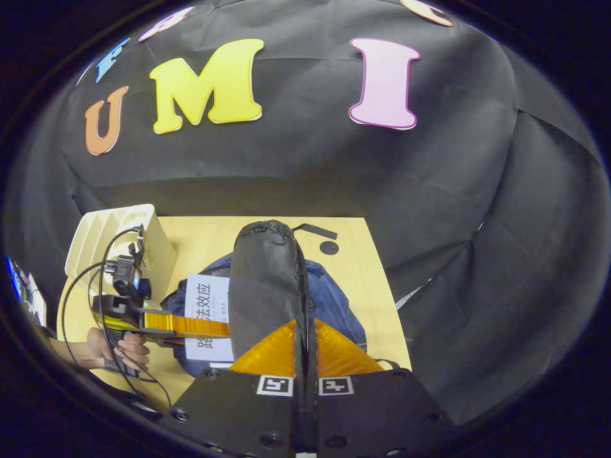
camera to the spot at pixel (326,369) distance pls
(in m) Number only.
0.073
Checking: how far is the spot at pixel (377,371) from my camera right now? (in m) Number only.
0.063
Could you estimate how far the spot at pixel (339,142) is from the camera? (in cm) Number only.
50.2
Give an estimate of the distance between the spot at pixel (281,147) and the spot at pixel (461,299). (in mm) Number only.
894
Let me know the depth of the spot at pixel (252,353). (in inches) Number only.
3.4
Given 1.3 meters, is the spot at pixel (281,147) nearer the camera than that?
Yes
